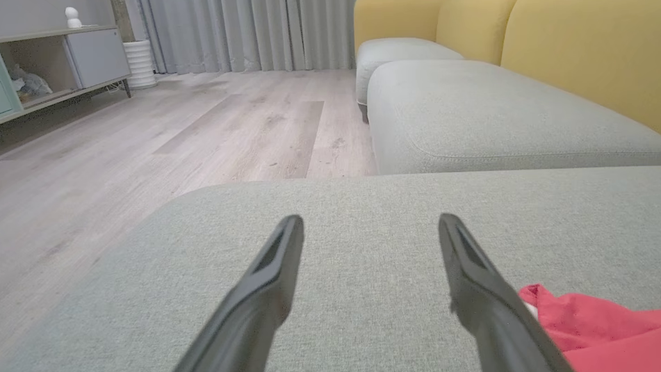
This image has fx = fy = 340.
is the surface at (96, 112) more distant from the lens than the surface at (611, 124)
A. Yes
B. No
A

Is the surface at (251, 77) out past 8ft from the camera?
A. Yes
B. No
A

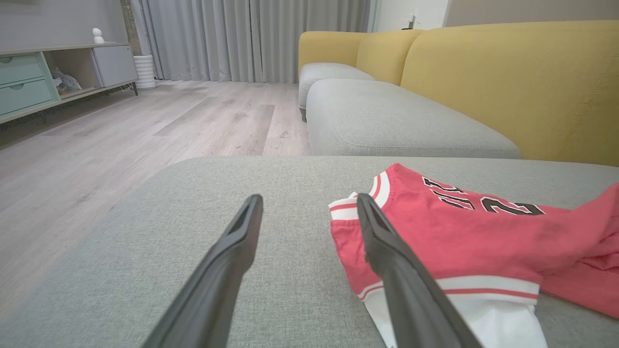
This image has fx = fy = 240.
is the surface at (106, 73) more distant from the lens than the surface at (457, 279)
A. No
B. Yes
B

Is the surface at (103, 227) out past 1.7ft from the camera?
A. Yes
B. No
B

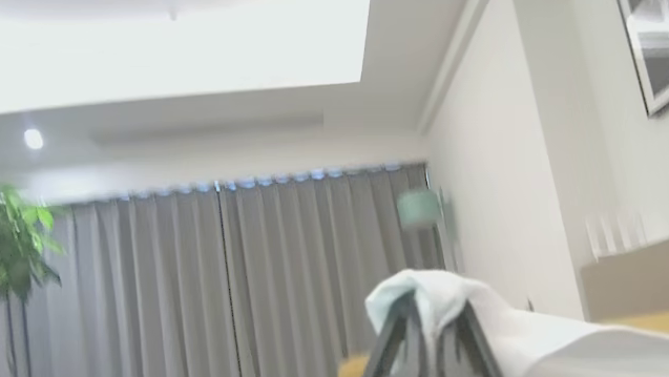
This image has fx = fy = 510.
Is the surface at (117, 175) out past 20ft from the camera?
A. Yes
B. No
B

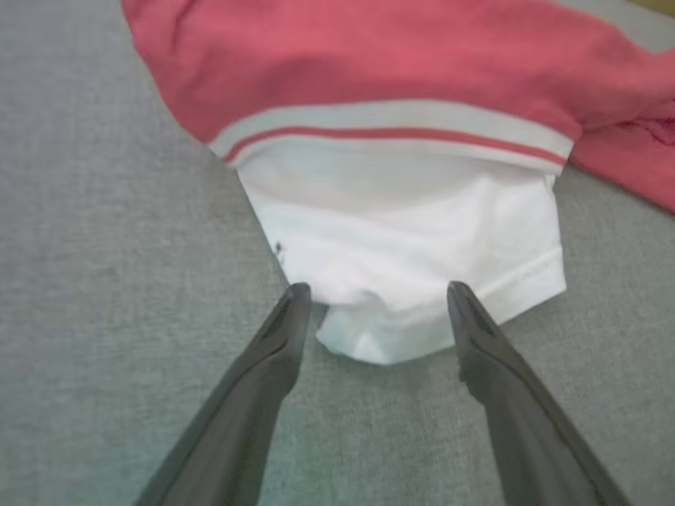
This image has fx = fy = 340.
Is the surface at (76, 227) out past 0.25ft from the camera?
A. No
B. Yes
B

